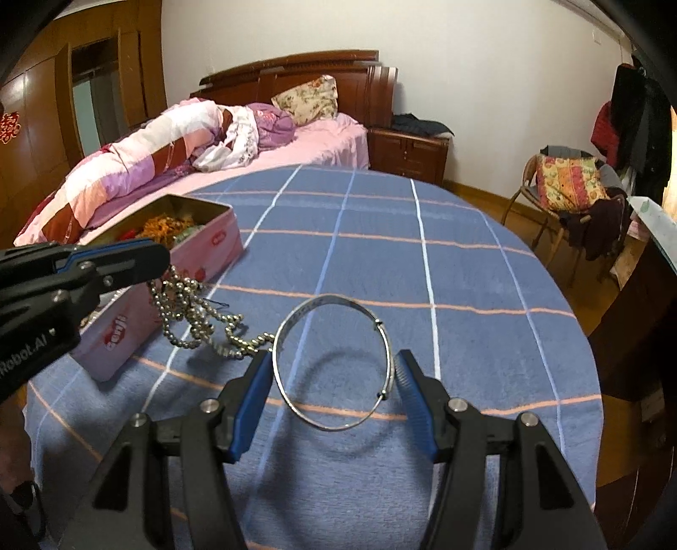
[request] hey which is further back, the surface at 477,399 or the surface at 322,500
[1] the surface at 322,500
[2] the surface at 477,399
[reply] [2]
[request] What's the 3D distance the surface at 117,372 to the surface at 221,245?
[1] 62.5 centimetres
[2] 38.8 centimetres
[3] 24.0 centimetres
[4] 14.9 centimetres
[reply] [4]
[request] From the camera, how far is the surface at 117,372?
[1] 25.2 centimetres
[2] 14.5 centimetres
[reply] [2]
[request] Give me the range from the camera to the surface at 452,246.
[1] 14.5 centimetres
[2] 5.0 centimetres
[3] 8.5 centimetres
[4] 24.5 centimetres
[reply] [4]
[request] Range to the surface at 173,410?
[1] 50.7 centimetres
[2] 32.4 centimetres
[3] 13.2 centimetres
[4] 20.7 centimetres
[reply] [3]
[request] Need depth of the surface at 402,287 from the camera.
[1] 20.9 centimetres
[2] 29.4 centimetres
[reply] [1]
